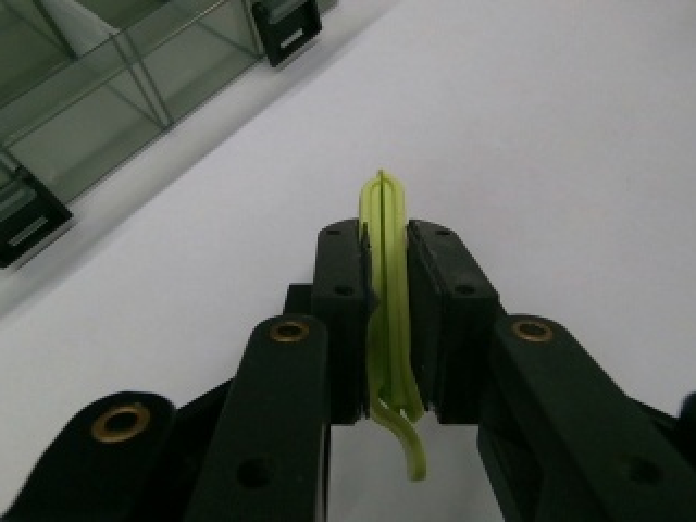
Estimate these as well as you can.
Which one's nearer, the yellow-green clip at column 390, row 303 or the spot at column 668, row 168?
the yellow-green clip at column 390, row 303
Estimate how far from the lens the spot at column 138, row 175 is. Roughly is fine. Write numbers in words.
seven inches
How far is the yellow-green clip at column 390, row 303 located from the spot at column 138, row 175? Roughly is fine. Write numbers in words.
five inches
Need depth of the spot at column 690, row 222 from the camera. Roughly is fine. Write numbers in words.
six inches
